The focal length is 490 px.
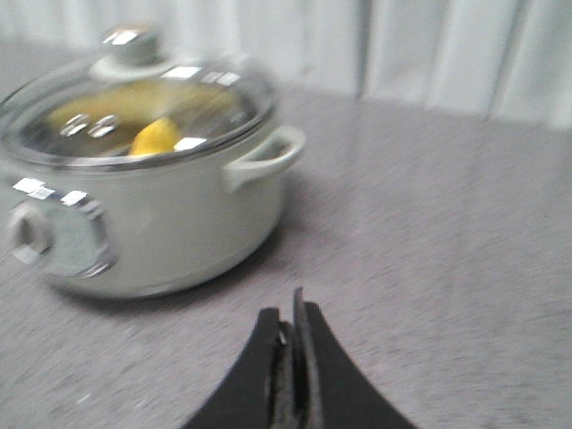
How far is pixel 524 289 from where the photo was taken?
42.1 centimetres

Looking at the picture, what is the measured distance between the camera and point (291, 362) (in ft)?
0.313

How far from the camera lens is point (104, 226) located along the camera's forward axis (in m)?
0.352

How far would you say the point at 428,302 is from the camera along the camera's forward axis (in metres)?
0.409

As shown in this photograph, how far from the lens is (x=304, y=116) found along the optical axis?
712 millimetres

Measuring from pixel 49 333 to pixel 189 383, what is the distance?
129mm

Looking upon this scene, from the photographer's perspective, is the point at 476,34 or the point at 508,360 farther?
the point at 476,34

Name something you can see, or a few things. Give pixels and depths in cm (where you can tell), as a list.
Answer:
- corn (157, 136): 44.8 cm
- pot (157, 221): 36.0 cm
- glass lid (136, 109)

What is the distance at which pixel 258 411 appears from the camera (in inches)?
2.85

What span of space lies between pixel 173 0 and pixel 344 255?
594 millimetres

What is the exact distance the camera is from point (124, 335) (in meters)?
0.389

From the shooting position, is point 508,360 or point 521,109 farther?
point 521,109

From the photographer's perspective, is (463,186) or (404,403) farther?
(463,186)

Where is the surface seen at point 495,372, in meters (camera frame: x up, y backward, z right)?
(-0.113, -0.354, 0.150)

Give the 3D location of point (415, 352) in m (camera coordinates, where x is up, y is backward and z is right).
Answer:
(-0.103, -0.369, 0.097)

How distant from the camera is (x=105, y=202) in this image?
343mm

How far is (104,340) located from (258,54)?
22.25 inches

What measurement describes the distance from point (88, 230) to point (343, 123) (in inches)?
16.93
